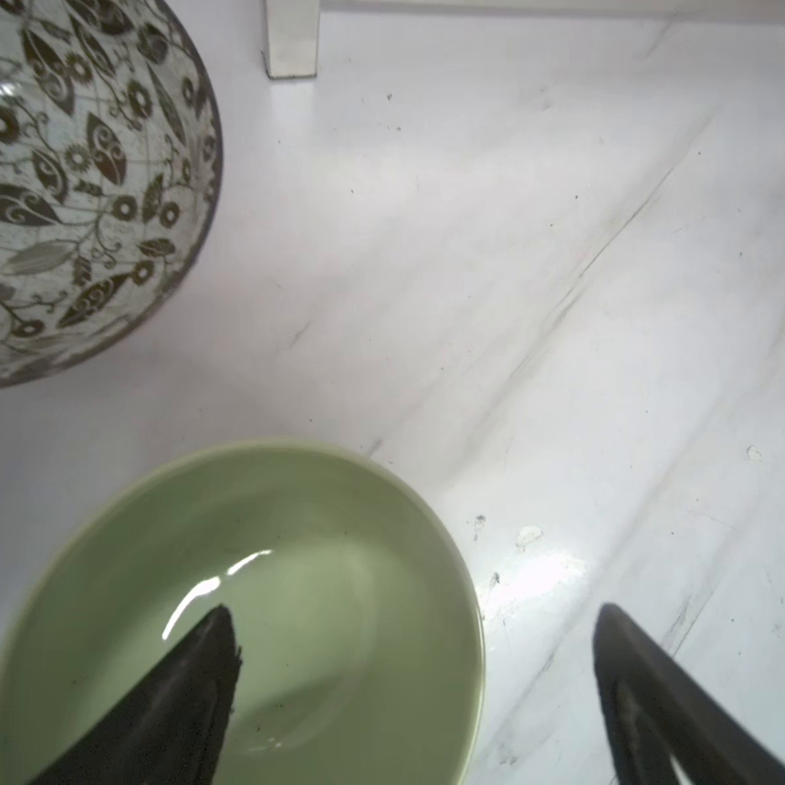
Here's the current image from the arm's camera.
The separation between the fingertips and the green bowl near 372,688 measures 3.2 inches.
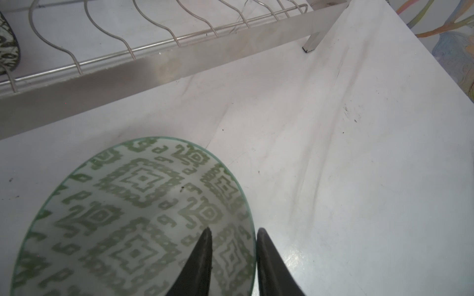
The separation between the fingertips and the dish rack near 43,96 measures 5.1 inches.
